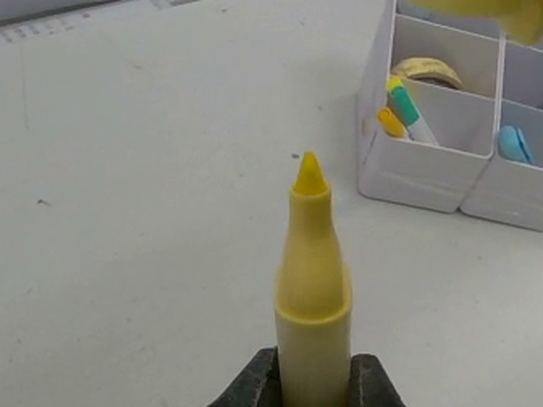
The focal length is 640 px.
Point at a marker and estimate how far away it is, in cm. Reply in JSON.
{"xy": [404, 105], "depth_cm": 48.8}
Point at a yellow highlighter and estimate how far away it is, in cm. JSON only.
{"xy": [314, 286], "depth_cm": 10.9}
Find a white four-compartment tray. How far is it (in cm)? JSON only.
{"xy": [461, 173], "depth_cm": 52.1}
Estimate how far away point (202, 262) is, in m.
0.463
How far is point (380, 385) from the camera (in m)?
0.119
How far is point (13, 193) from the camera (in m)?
0.451
